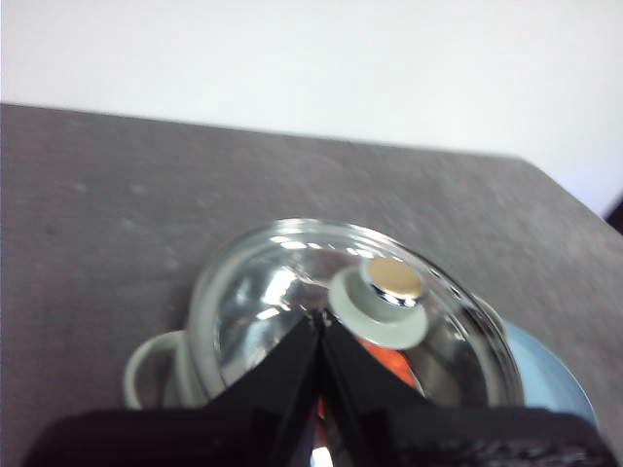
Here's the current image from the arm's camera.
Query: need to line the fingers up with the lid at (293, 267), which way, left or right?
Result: Going by the photo, left.
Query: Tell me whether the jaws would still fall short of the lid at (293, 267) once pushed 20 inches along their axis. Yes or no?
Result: No.
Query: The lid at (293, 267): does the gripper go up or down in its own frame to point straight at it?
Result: Move the gripper down.
